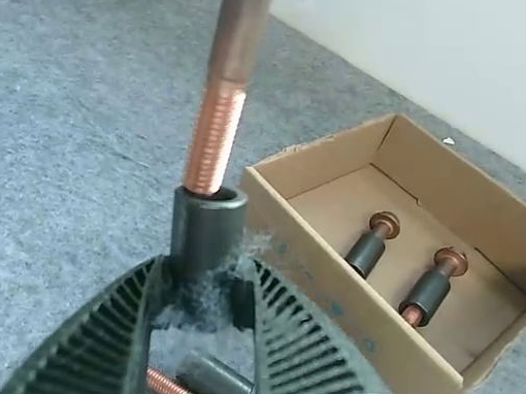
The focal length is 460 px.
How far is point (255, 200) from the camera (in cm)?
27.5
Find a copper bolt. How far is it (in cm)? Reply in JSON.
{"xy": [385, 223], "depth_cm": 31.4}
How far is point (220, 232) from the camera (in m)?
0.11
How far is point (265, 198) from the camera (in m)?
0.27
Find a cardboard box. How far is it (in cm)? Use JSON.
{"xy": [316, 193], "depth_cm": 34.6}
